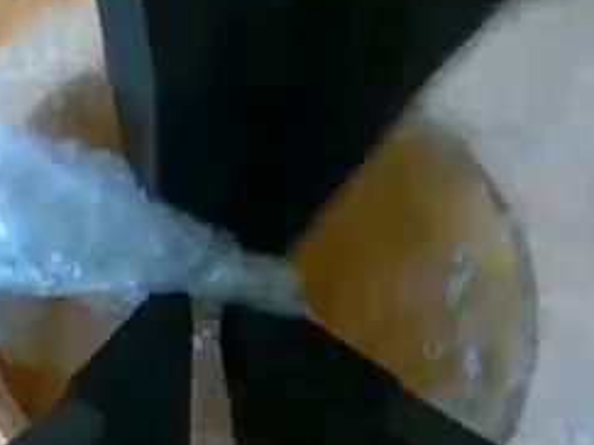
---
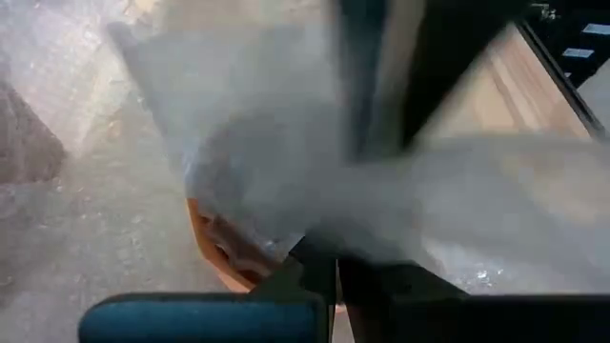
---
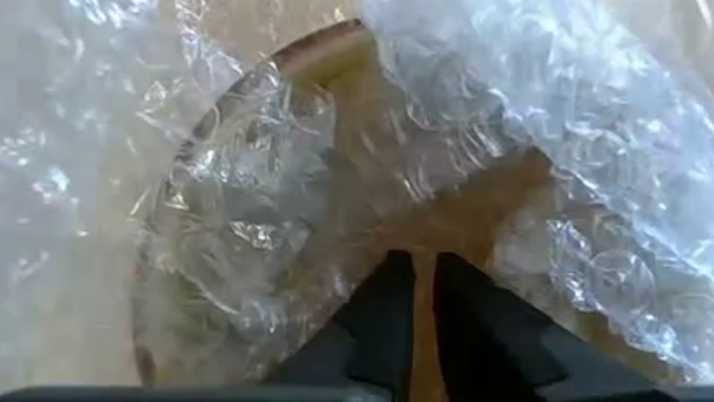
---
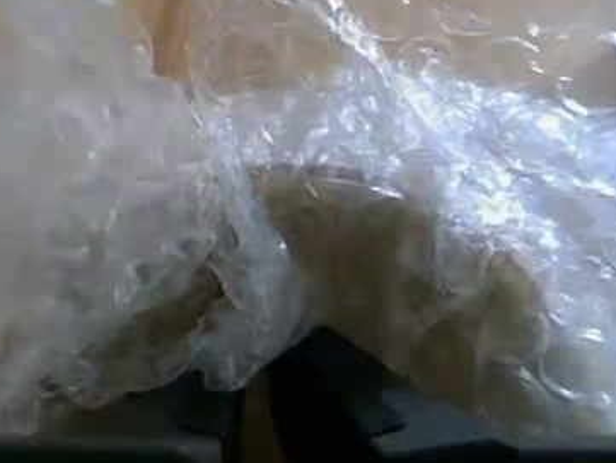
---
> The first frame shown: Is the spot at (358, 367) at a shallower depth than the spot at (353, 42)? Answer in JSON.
{"value": true}
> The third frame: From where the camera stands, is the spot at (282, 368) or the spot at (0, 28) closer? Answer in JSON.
{"value": "spot at (282, 368)"}
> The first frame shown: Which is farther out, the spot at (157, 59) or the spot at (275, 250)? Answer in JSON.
{"value": "spot at (275, 250)"}
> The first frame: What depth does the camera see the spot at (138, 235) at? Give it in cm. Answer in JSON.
{"value_cm": 11.7}
